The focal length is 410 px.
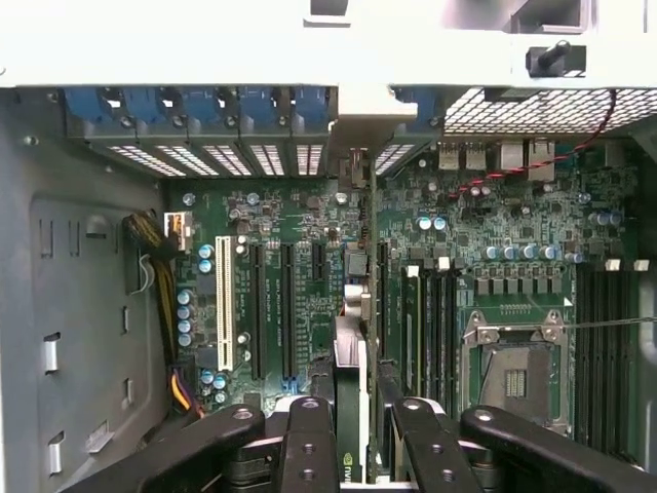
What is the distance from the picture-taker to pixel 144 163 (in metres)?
0.208

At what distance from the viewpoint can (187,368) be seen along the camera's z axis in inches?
9.93

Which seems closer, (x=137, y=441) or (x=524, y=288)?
(x=137, y=441)

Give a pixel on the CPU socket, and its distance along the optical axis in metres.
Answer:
(513, 375), 0.280 metres

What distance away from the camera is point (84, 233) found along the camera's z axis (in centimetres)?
17.3

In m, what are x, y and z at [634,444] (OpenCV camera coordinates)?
(0.219, 0.137, 0.285)

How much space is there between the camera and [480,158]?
258 mm

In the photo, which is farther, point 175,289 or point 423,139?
point 175,289

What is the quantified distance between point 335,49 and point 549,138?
0.601 ft

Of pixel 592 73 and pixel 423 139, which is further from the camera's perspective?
pixel 423 139

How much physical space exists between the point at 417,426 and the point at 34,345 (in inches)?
5.20

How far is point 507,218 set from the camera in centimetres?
27.8

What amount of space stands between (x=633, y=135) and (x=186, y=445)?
277 millimetres

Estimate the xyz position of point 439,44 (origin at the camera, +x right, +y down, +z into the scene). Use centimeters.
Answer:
(3.4, -6.3, 12.2)

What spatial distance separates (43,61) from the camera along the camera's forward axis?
0.380 ft

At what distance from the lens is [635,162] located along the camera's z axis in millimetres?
279

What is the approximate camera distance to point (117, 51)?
4.58 inches

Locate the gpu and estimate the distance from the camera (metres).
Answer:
(353, 354), 0.137 metres

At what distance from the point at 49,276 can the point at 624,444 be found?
1.200 feet
